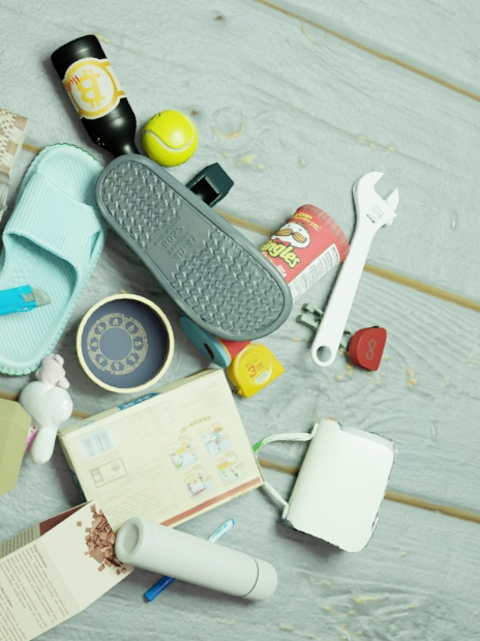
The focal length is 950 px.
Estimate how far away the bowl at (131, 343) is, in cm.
110.4
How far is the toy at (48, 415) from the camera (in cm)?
107.2
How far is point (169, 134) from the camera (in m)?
1.089
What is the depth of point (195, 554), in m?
1.091
